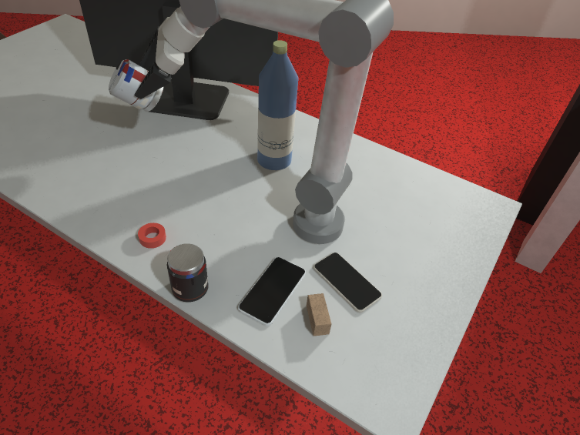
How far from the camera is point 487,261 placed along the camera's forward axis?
3.413ft

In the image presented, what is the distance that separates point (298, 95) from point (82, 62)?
138.9 cm

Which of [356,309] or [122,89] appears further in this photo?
[122,89]

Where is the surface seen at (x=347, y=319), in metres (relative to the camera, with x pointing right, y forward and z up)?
(0.110, 0.916, -0.195)

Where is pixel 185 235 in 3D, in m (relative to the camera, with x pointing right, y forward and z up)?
(-0.226, 1.035, -0.040)

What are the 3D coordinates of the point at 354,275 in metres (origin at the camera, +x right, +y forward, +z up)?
(0.132, 0.981, -0.118)

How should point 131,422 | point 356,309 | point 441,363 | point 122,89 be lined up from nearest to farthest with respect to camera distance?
point 441,363, point 356,309, point 122,89, point 131,422

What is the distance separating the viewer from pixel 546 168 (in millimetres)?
1905

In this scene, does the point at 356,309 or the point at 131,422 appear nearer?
the point at 356,309

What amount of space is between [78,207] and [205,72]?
1.669 ft

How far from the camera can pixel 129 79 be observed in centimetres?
103.0

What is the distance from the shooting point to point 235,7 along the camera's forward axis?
2.786 ft

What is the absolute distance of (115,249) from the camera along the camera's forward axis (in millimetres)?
997

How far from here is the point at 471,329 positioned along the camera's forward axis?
1.706 metres

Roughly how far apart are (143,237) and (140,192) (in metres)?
0.160

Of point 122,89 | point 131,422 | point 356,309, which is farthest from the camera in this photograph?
point 131,422

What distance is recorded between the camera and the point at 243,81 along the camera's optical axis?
52.01 inches

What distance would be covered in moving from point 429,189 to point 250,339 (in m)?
0.599

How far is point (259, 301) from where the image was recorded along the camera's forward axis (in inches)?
36.30

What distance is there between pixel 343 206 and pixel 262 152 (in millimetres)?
241

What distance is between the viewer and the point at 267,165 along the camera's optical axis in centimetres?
119.5

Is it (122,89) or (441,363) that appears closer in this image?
(441,363)

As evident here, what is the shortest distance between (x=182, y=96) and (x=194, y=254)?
642 millimetres
